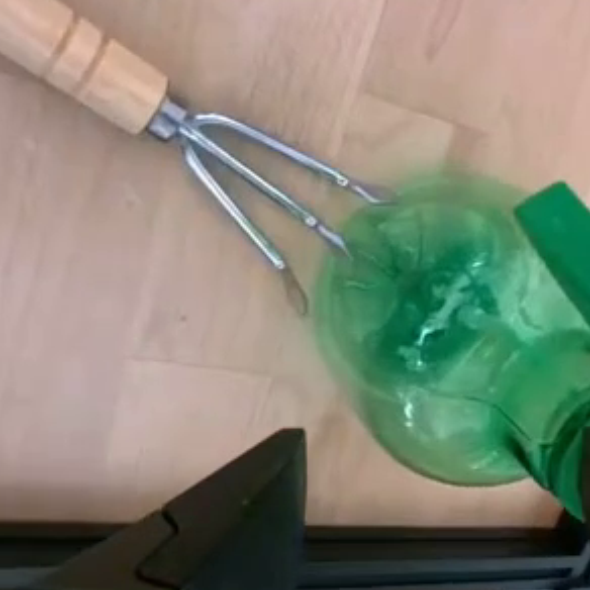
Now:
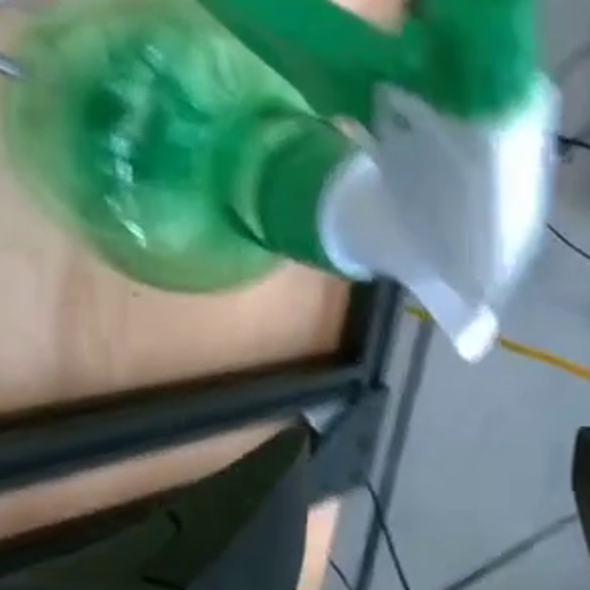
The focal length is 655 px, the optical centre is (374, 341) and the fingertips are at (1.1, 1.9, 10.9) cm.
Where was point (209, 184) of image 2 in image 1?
[501, 400]
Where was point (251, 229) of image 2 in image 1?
[526, 456]
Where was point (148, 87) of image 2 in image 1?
[461, 291]
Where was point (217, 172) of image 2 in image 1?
[506, 391]
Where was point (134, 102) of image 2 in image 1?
[446, 302]
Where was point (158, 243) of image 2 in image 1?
[422, 425]
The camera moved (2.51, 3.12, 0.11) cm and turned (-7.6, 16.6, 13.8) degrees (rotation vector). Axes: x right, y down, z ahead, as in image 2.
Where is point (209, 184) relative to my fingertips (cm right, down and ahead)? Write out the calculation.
Match in image 1: (501, 400)
Lens distortion: small
With the camera's turn undone = (501, 400) rotated by (7.6, -16.6, -13.8) degrees = (311, 304)
Shift in y = 304 - 184 = 120 px
Pixels from centre = 304 - 341 = -37 px
Depth = (focal length × move down - pixels from centre × move ahead) / shift = (655 × 3.12 - (-37) × 0.11) / 120 = (2043.6 - (-4.07)) / 120 = 2047.67 / 120 = 17.1 cm
Right of the camera = (x - centre x) × depth / focal length = (209 - 374) × 17.1 / 655 = -4.3 cm
Down from the camera = (y - centre y) × depth / focal length = (184 - 341) × 17.1 / 655 = -4.1 cm
From the fingertips = (right, down, depth) - fingertips = (-4.3, -4.1, 17.1) - (1.1, 1.9, 10.9) = (-5.4, -6.0, 6.2) cm
Is that point where the fingertips would close? no
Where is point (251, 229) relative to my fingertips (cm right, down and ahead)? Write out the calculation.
Match in image 1: (526, 456)
Lens distortion: small
With the camera's turn undone = (526, 456) rotated by (7.6, -16.6, -13.8) degrees = (346, 351)
Shift in y = 351 - 229 = 122 px
Pixels from centre = 351 - 341 = 10 px
Depth = (focal length × move down - pixels from centre × move ahead) / shift = (655 × 3.12 - 10 × 0.11) / 122 = (2043.6 - 1.1) / 122 = 2042.5 / 122 = 16.7 cm
Right of the camera = (x - centre x) × depth / focal length = (251 - 374) × 16.7 / 655 = -3.1 cm
Down from the camera = (y - centre y) × depth / focal length = (229 - 341) × 16.7 / 655 = -2.9 cm
From the fingertips = (right, down, depth) - fingertips = (-3.1, -2.9, 16.7) - (1.1, 1.9, 10.9) = (-4.2, -4.8, 5.8) cm
Is that point where the fingertips would close? no
